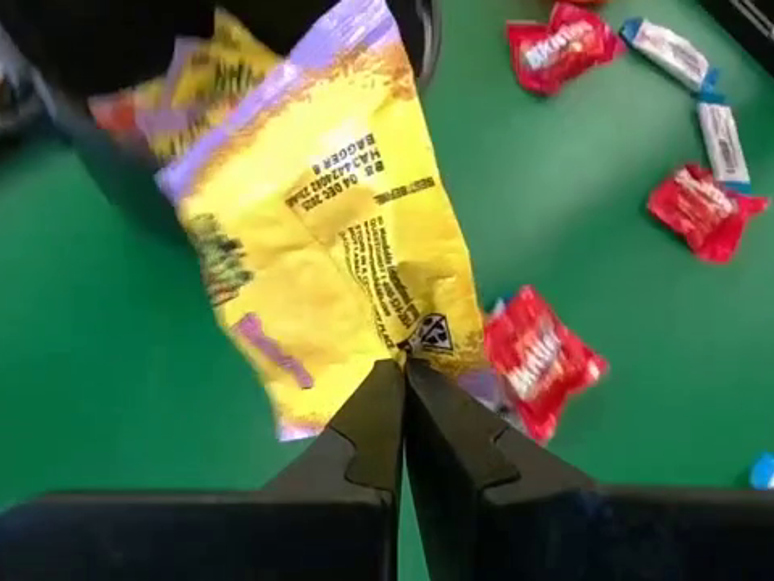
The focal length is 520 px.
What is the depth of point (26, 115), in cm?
29.3
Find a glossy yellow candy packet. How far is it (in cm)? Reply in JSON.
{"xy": [310, 178], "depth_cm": 11.0}
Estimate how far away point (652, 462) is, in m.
0.341
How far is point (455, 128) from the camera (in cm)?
37.5
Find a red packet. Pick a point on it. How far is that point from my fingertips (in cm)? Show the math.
Where the fingertips would meet: pixel (406, 387), depth ≈ 11.0 cm
Red packet: pixel (560, 47), depth ≈ 38.7 cm
Ahead = object depth - fingertip depth = 38.7 - 11.0 = 27.7 cm
Right of the fingertips ≈ 14.0 cm
Down from the fingertips ≈ -20.4 cm
Total distance = sqrt(ahead^2 + right^2 + down^2) = sqrt(27.7^2 + 14.0^2 + (-20.4)^2) = 37.1 cm
